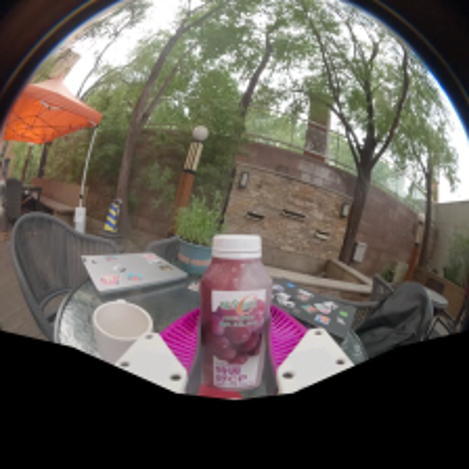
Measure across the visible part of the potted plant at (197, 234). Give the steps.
True size ~ 13.2 cm
Edge pixels: (179, 234), (214, 234)
Size in pixels = 214 - 179 = 35 px
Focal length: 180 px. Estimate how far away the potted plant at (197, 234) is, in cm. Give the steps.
Depth = focal length * true size / size in pixels = 180 * 13.2 / 35 = 67.9 cm
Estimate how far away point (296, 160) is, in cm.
319.4
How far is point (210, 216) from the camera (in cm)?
67.6
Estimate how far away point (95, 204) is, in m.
2.782
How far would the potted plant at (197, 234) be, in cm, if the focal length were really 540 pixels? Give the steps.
Depth = focal length * true size / size in pixels = 540 * 13.2 / 35 = 203.7 cm
